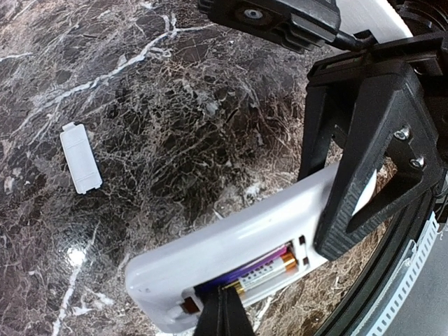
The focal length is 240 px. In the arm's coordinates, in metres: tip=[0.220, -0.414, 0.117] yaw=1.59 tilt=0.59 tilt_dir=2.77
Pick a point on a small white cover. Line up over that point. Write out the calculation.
Small white cover: at (82, 168)
Going straight down, the gripper lands at: (192, 249)
Gap right in the image ≈ -0.092 m
Gap up in the image ≈ 0.068 m
Image right, in the arm's axes = (cos(yaw), sin(yaw)) = (cos(1.59), sin(1.59)) = (-0.019, 1.000)
Image up, in the arm's axes = (-sin(yaw), cos(yaw)) = (-1.000, -0.019)
Move = gap right * image right + gap up * image up = -0.092 * (-0.019, 1.000) + 0.068 * (-1.000, -0.019) = (-0.066, -0.093) m
New position = tip + move = (0.220, -0.414) + (-0.066, -0.093) = (0.154, -0.507) m
Distance to move = sqrt((-0.066)^2 + (-0.093)^2) = 0.114 m
Lined up before the move (within 0.02 m)? 0.114 >= 0.02, so no
